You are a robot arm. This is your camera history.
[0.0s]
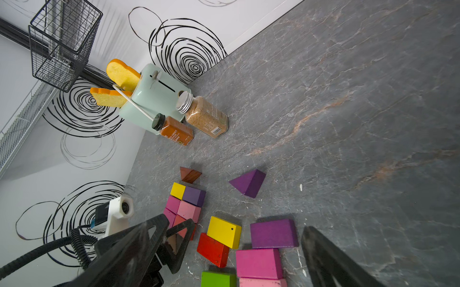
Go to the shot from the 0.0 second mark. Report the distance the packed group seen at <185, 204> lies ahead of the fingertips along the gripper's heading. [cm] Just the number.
19.7
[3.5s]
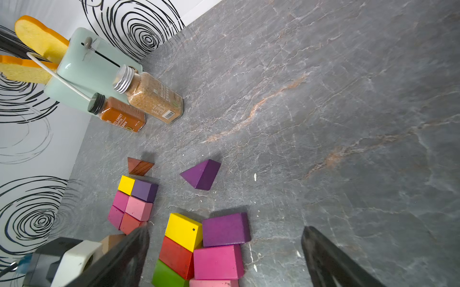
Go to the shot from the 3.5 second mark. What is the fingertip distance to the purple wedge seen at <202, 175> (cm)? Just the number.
12.3
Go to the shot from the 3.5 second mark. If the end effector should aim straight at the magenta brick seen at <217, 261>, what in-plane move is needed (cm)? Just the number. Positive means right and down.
[-0.9, 10.4]
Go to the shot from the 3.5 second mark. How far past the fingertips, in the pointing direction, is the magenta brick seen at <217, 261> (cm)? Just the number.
4.4
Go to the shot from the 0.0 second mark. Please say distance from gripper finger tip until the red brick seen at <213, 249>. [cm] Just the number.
19.9
